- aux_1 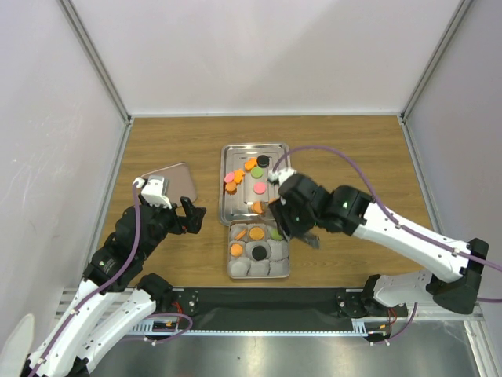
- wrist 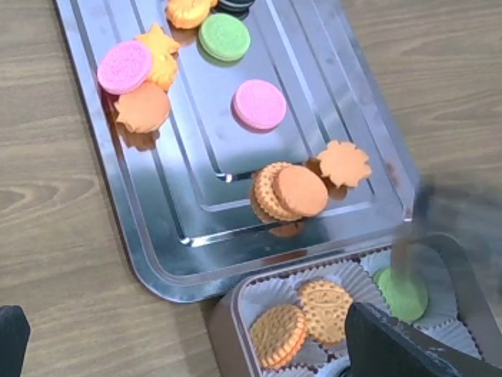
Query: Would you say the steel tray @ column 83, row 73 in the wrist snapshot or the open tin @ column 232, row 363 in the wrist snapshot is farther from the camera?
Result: the steel tray
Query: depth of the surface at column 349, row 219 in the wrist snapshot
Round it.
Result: about 47 cm
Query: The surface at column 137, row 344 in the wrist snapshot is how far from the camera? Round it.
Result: about 36 cm
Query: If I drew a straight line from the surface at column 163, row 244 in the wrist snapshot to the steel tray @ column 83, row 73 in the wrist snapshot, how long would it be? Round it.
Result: about 14 cm
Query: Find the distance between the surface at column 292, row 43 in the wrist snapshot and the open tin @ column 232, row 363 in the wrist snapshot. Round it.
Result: about 30 cm
